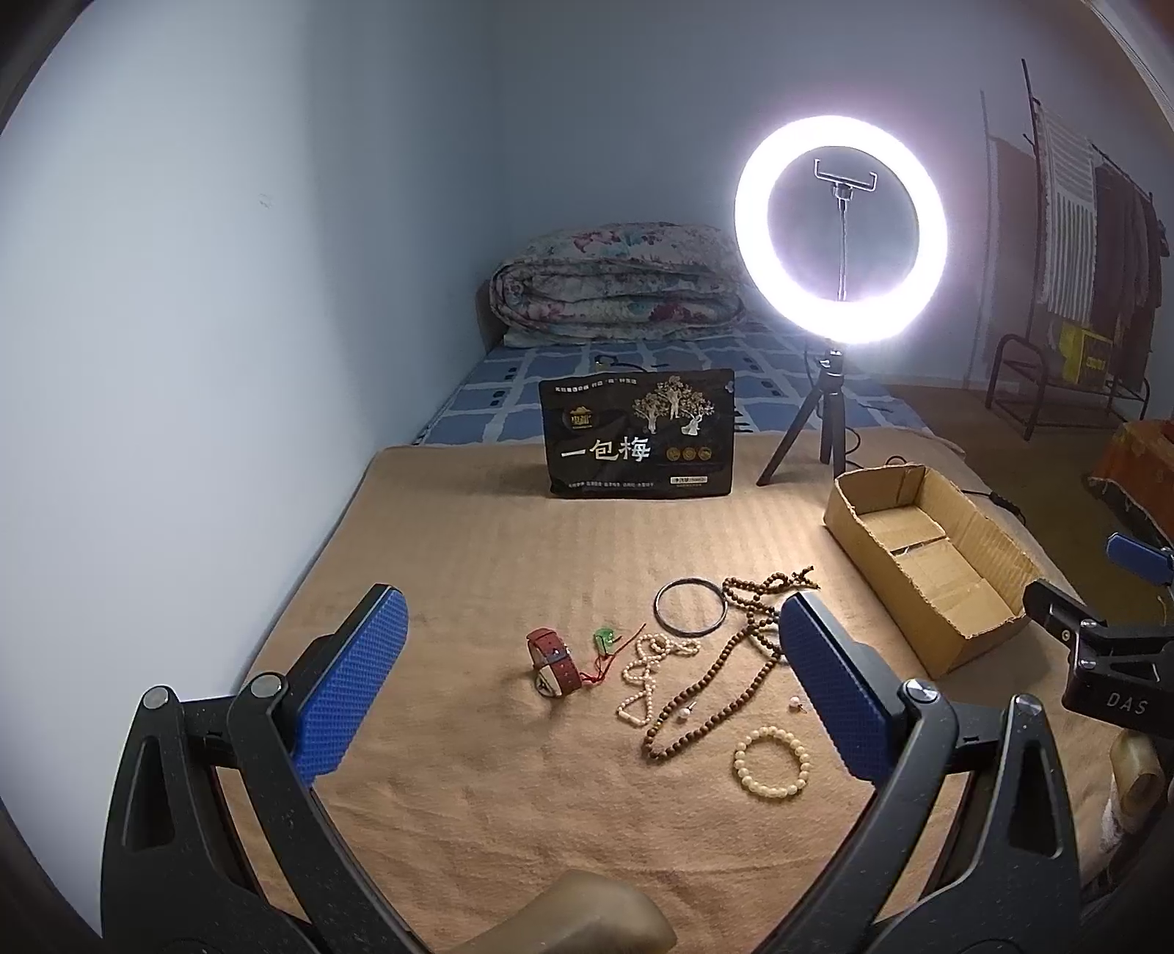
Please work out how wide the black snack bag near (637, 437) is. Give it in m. My estimate is 0.157 m.
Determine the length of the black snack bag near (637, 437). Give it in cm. around 23.8 cm
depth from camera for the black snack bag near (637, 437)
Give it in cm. That's 55.9 cm.
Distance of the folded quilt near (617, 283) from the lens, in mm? Estimated at 1156 mm.
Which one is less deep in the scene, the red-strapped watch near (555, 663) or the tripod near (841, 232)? It looks like the red-strapped watch is nearer.
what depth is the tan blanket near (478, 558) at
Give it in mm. Estimated at 489 mm.
